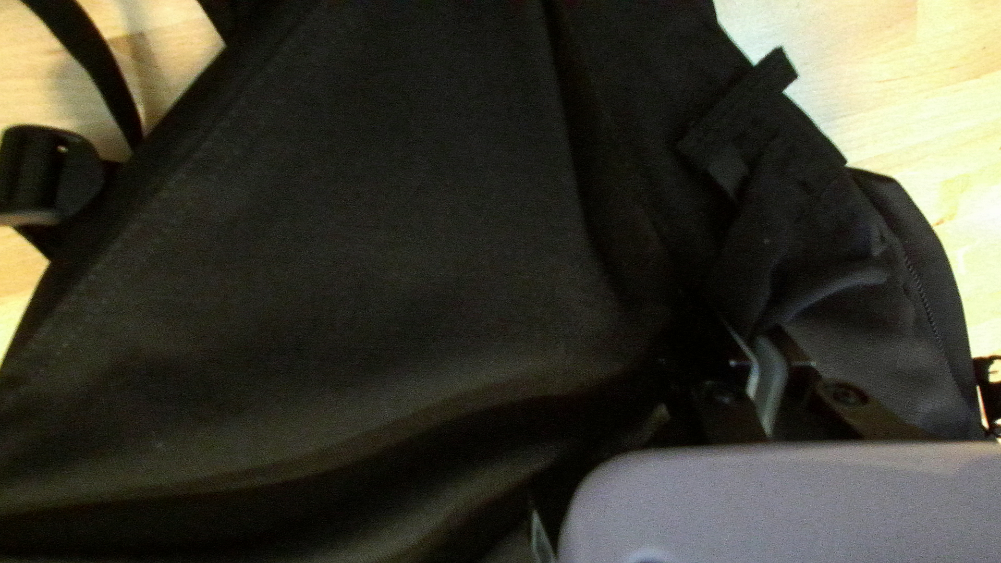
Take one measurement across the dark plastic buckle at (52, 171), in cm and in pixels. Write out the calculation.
Actual span ≈ 3.9 cm
Opposite edges: (52, 127), (52, 224)
Span in the image = 224 - 127 = 97 px
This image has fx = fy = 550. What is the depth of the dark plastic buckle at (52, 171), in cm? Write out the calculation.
Distance from the camera = focal length * actual span / span in the image = 550 * 3.9 / 97 = 22.1 cm
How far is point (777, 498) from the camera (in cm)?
7.3
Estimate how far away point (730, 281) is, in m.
0.16
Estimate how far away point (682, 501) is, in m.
0.07
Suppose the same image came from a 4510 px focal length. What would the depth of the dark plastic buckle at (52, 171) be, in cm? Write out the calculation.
Distance from the camera = focal length * actual span / span in the image = 4510 * 3.9 / 97 = 181.3 cm
